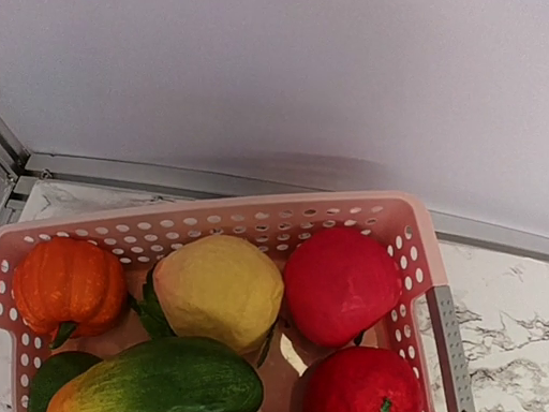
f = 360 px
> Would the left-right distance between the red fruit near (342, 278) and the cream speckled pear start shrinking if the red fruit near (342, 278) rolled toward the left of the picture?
yes
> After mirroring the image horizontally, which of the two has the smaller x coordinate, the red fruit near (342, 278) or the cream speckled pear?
the red fruit
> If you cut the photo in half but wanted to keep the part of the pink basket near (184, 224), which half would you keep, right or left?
left
